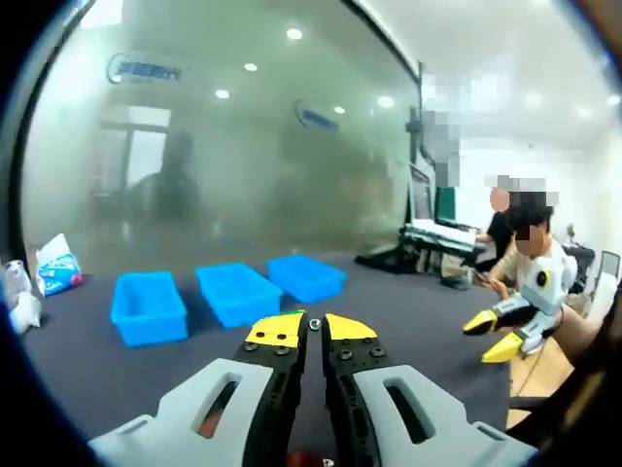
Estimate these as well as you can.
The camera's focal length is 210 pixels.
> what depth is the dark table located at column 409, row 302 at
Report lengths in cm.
44.4
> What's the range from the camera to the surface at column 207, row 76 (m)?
0.392
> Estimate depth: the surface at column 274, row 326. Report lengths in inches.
3.4
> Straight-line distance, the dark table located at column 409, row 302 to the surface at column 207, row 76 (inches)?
31.3
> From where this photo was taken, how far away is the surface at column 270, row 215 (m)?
0.636
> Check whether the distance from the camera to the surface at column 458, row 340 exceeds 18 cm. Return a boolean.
true
